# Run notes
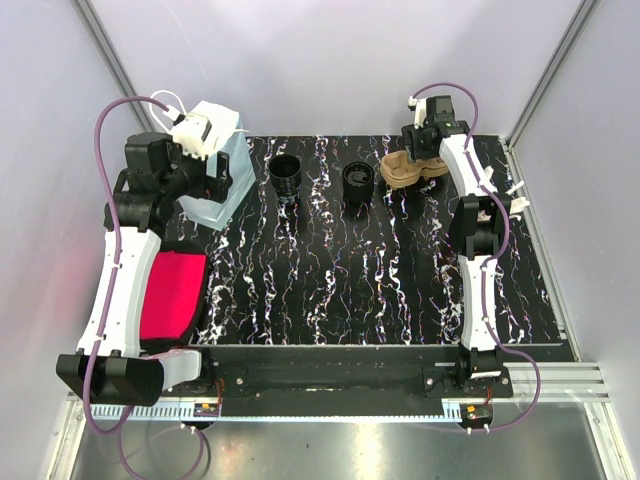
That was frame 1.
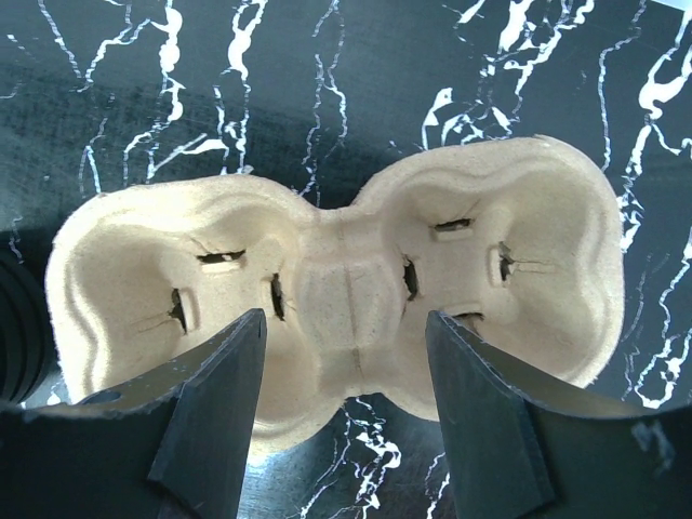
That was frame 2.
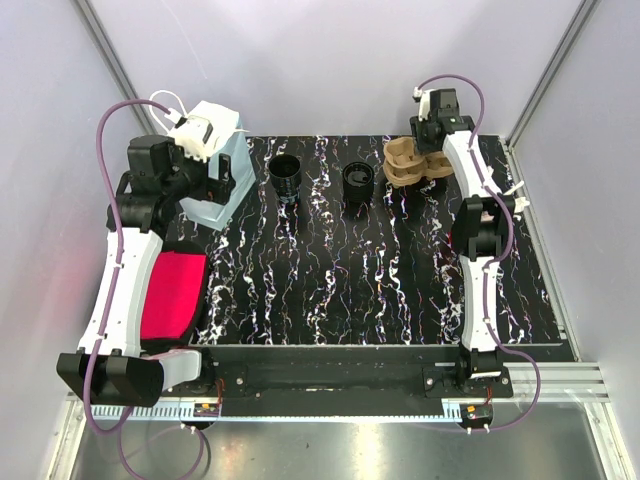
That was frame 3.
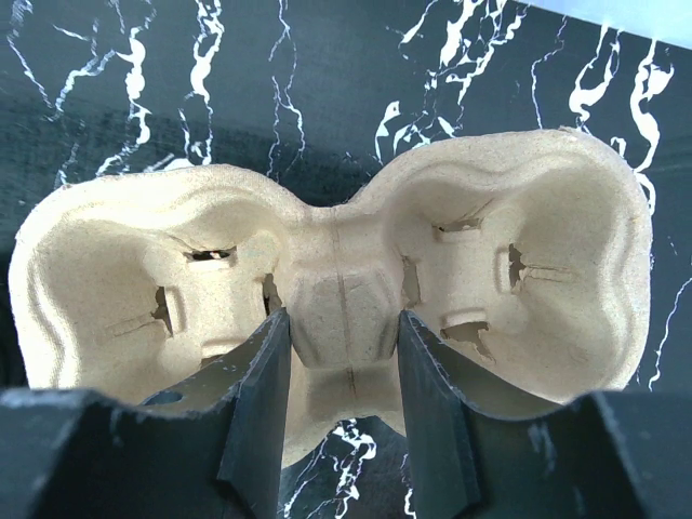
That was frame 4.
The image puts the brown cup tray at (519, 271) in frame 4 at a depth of 18 centimeters.
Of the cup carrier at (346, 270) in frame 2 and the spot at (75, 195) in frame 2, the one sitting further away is the spot at (75, 195) in frame 2.
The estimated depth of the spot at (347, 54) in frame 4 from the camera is 23 centimeters.
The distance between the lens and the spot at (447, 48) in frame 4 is 24 centimeters.
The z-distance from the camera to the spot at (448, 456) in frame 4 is 7 centimeters.
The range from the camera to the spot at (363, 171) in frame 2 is 22 centimeters.
